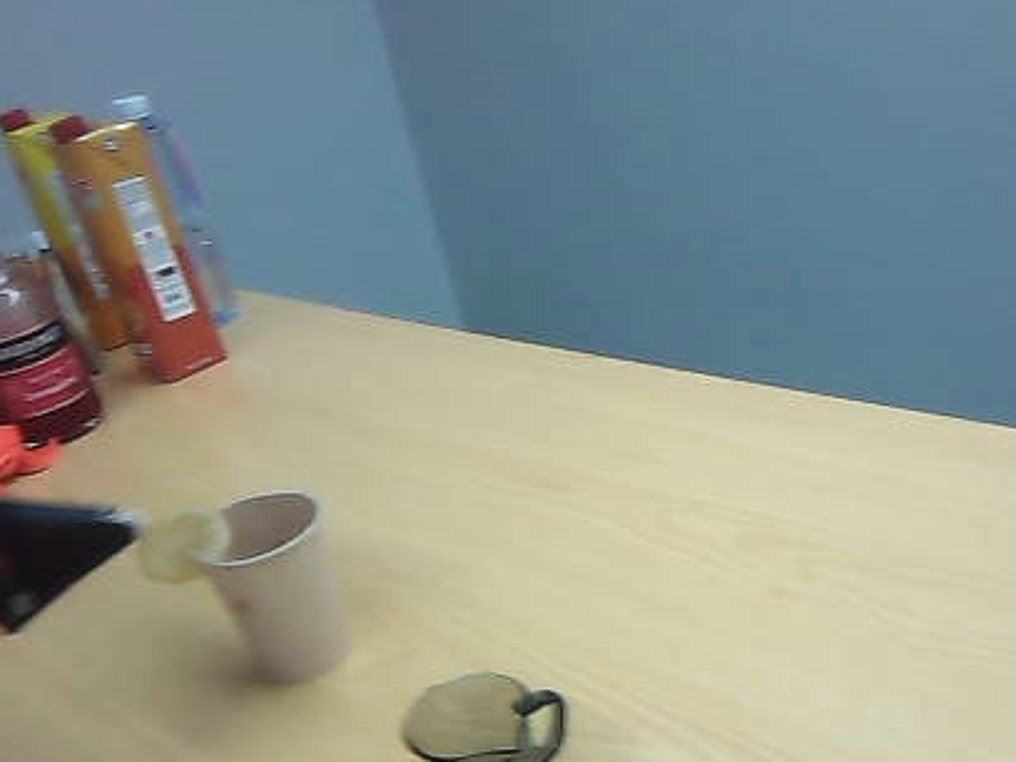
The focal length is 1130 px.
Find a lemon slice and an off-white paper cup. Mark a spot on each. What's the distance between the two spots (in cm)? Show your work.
Lemon slice: at (173, 541), depth ≈ 60.9 cm
Off-white paper cup: at (272, 576), depth ≈ 60.3 cm
Difference across the image ≈ 5.8 cm
Depth difference = 60.9 − 60.3 = 0.6 cm
Straight-line distance = √(difference across the image² + depth difference²) = √(5.8² + 0.6²) = 5.8 cm
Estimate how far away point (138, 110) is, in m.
1.059
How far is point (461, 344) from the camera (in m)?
1.061
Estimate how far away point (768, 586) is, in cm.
66.2
